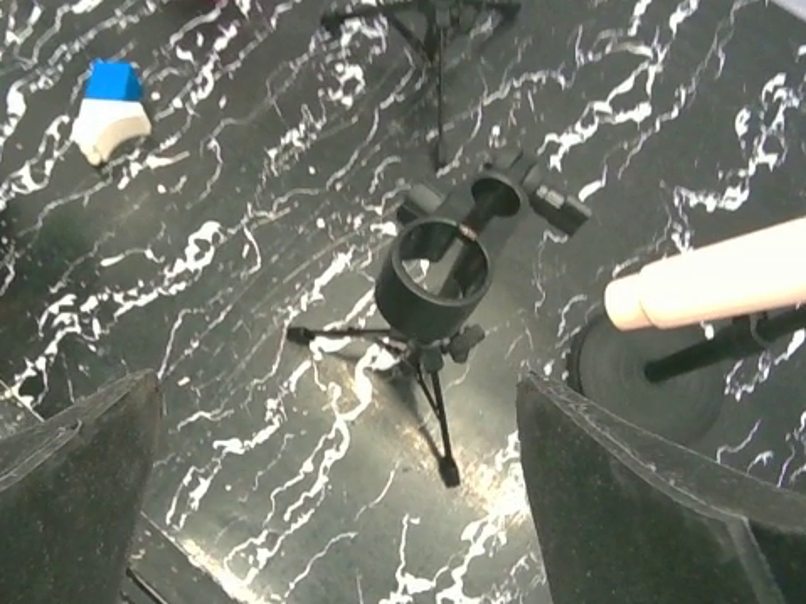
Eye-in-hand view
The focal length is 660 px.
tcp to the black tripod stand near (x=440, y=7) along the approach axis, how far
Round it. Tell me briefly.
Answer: Still 0.41 metres.
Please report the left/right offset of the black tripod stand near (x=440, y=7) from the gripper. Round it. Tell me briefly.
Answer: It comes to 0.08 metres to the right.
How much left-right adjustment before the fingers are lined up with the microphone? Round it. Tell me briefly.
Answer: Looks like 0.17 metres to the right.
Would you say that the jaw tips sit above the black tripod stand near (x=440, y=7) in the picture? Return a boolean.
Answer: False.
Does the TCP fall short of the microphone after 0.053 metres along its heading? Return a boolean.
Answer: True
